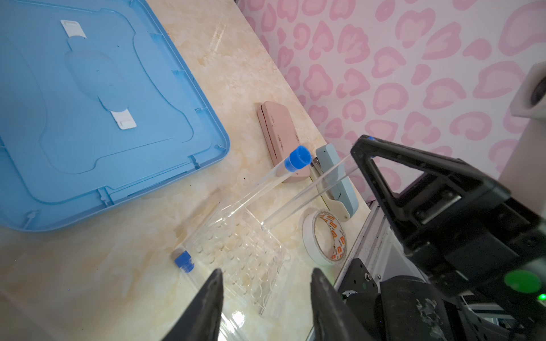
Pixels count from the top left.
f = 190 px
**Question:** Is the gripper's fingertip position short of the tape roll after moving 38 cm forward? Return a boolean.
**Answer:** false

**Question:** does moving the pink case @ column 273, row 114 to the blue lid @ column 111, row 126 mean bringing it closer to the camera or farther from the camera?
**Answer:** closer

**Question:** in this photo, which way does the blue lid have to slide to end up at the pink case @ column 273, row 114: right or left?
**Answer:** right

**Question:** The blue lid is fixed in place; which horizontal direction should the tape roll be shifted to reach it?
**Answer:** left

